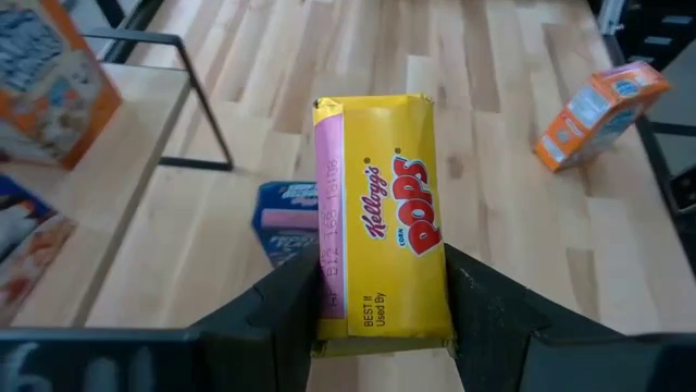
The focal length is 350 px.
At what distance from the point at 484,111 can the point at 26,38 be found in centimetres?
46.8

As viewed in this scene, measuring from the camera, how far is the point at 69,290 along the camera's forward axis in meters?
0.204

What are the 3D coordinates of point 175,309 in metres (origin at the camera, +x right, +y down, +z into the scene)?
(-0.171, 0.108, 0.343)

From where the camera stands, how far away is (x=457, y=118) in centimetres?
47.6

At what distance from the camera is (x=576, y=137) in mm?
385

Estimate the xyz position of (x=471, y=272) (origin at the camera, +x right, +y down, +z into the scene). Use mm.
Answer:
(28, 17, 83)

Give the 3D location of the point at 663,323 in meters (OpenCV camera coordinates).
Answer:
(0.316, 0.126, 0.352)

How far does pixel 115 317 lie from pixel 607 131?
1.776 ft

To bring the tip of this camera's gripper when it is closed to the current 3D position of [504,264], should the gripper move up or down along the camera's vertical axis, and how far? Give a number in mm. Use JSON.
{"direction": "down", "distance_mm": 51}

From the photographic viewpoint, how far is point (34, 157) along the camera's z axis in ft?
0.758

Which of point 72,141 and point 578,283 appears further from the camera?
point 578,283

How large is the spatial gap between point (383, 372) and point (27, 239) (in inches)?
11.07

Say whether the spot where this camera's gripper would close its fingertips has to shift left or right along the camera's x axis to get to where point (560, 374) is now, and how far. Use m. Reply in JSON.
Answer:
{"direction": "right", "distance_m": 0.020}

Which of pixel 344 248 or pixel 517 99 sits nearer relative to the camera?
pixel 344 248

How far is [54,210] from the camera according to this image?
0.674 ft

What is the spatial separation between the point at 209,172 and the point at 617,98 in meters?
0.438

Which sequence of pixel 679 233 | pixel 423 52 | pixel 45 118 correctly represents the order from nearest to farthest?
pixel 45 118, pixel 679 233, pixel 423 52

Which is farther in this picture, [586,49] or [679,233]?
[586,49]

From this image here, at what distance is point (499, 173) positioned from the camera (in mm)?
434

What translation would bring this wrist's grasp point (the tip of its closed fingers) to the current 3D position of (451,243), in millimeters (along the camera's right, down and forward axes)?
(102, 30, 278)

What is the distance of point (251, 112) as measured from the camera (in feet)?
1.541

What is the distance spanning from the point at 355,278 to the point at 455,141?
408mm

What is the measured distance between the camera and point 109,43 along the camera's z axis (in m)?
0.511

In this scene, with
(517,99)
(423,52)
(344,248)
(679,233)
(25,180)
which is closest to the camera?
(344,248)

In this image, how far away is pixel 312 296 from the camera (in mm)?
85

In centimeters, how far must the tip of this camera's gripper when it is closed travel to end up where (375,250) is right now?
2.6

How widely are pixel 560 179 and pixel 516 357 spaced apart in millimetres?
441
